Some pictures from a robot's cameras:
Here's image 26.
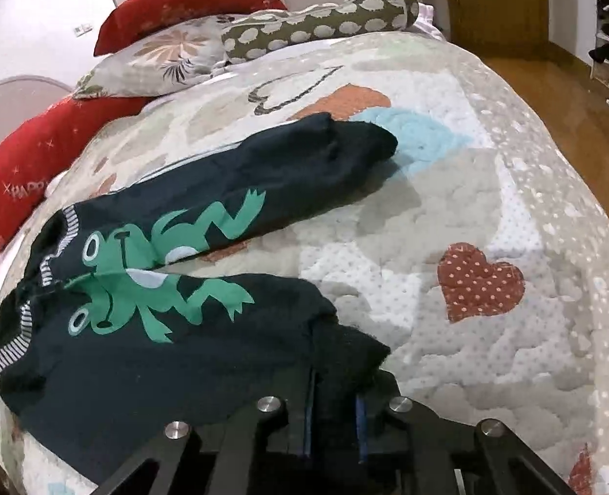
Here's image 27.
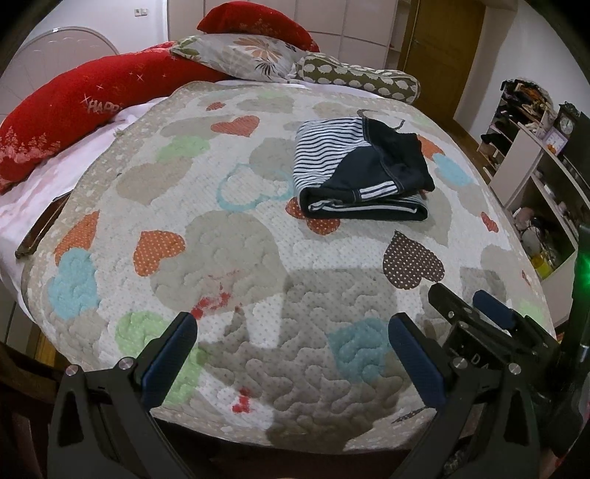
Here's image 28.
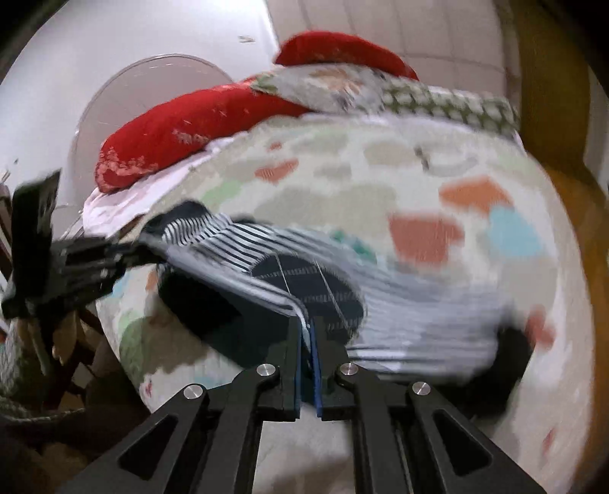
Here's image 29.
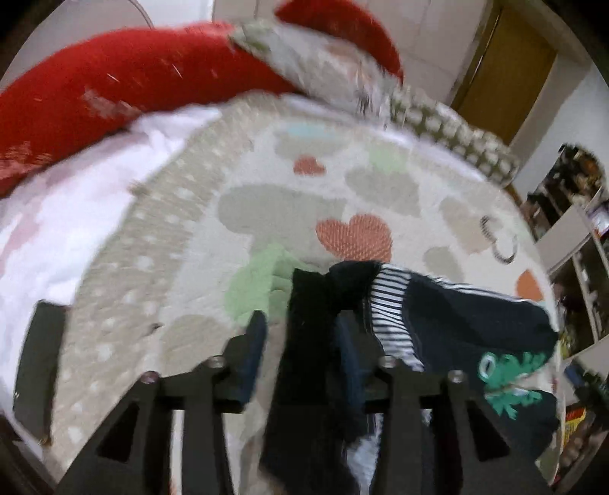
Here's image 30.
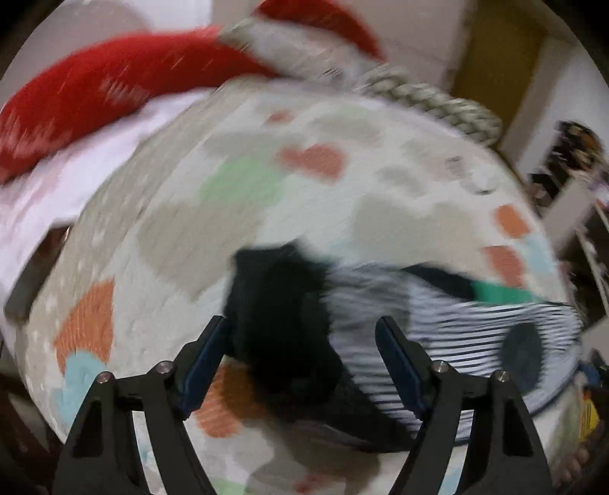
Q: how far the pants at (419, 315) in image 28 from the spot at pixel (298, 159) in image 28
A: 37.1 cm
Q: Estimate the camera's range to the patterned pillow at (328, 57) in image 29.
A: 36.6 cm
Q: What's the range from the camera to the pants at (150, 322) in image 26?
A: 16.4 cm
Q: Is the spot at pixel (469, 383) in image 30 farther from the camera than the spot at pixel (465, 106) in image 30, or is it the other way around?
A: the spot at pixel (465, 106) in image 30
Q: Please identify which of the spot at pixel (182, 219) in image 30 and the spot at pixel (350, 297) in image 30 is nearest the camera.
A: the spot at pixel (350, 297) in image 30
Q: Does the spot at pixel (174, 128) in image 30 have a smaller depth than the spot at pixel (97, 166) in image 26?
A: yes
